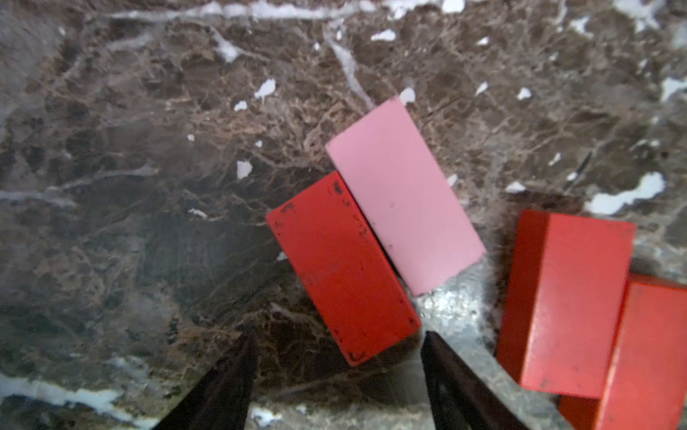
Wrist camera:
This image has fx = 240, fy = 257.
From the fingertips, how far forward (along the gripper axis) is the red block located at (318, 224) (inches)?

0.4 in.

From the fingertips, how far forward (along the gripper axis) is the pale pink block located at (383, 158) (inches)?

0.7 in.

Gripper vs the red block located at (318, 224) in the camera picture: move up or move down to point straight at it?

Up.

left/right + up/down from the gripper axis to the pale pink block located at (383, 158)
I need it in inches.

0.6 in to the right, 2.6 in up.

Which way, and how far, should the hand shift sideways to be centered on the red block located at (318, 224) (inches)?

0.3 in to the left.

